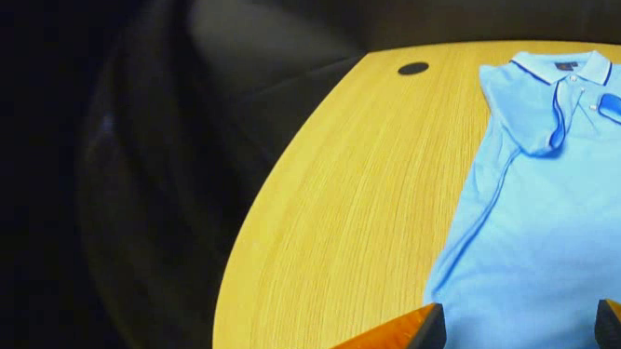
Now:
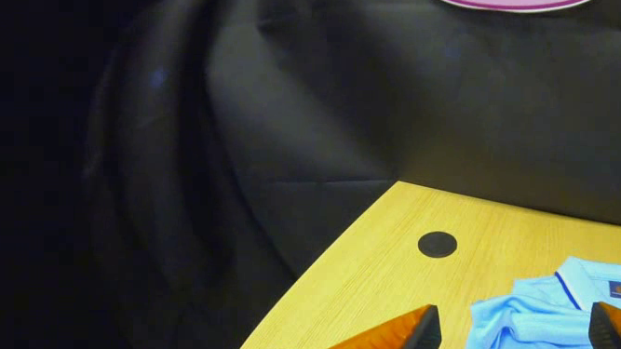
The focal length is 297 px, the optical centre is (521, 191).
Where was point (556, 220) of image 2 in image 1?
[503, 46]
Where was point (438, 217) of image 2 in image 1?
[407, 59]
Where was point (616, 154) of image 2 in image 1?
out of view
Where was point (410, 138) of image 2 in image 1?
[375, 15]
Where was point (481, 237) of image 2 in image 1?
[449, 62]
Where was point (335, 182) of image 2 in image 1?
[318, 72]
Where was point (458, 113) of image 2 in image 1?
out of view
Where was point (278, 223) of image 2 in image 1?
[272, 133]
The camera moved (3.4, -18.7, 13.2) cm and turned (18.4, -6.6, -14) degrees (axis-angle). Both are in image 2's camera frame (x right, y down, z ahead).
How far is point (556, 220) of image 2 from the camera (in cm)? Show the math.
In image 1: (503, 46)
Lens distortion: too large to triangulate
Depth ~ 46.7 cm
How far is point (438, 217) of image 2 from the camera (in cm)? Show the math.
In image 1: (407, 59)
Lens distortion: too large to triangulate
Depth ~ 44.1 cm
